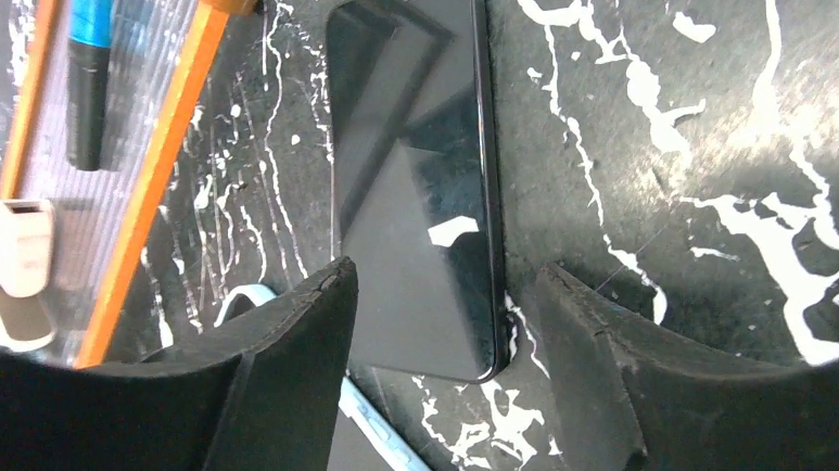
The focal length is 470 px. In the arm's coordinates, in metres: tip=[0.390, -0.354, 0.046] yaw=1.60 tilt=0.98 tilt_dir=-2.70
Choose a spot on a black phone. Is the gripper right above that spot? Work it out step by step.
Black phone: at (407, 55)
Where the gripper would land: (471, 265)
Gap right in the image ≈ -0.025 m
Gap up in the image ≈ 0.077 m
Image right, in the arm's axes = (cos(yaw), sin(yaw)) = (cos(1.60), sin(1.60)) = (-0.029, 1.000)
Image up, in the arm's axes = (-sin(yaw), cos(yaw)) = (-1.000, -0.029)
Move = gap right · image right + gap up · image up = -0.025 · (-0.029, 1.000) + 0.077 · (-1.000, -0.029) = (-0.076, -0.027) m
Target = tip + move = (0.390, -0.354) + (-0.076, -0.027) = (0.314, -0.381) m
Distance to move = √((-0.076)² + (-0.027)²) = 0.081 m
Lined up (within 0.02 m)? 0.081 ≥ 0.02, so no
